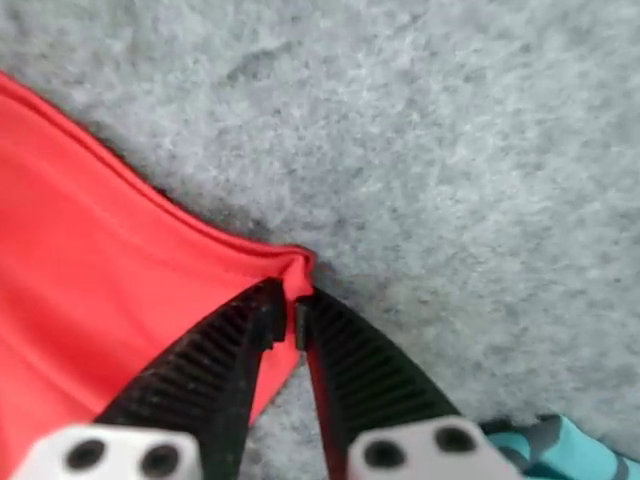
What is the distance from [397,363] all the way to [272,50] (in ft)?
0.231

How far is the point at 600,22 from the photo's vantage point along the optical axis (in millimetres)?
80

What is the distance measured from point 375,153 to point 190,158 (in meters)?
0.044

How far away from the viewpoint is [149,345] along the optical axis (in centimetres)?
13.7

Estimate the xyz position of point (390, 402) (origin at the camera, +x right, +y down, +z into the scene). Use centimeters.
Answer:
(1.5, 3.2, 8.8)

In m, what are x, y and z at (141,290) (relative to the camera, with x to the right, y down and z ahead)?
(-0.049, 0.016, 0.129)

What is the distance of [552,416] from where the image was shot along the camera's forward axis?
5.28 inches

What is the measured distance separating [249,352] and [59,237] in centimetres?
6.1

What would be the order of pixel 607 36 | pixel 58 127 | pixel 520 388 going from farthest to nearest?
pixel 520 388 > pixel 58 127 > pixel 607 36

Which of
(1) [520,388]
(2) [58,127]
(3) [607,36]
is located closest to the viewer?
(3) [607,36]

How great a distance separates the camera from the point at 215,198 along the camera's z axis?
0.363 ft

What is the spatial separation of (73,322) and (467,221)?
114mm

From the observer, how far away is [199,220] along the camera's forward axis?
114 millimetres

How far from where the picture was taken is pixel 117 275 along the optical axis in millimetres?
127

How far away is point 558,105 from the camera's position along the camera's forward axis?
8.8 centimetres

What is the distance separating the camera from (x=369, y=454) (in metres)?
0.073

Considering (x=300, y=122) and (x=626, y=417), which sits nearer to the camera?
(x=300, y=122)

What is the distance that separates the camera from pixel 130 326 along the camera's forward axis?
13.5 cm

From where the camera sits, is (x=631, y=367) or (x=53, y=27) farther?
(x=631, y=367)

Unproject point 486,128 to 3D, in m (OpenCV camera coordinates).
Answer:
(0.035, -0.021, 0.092)

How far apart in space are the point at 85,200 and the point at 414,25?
3.43 inches

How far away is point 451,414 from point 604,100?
6.6 cm
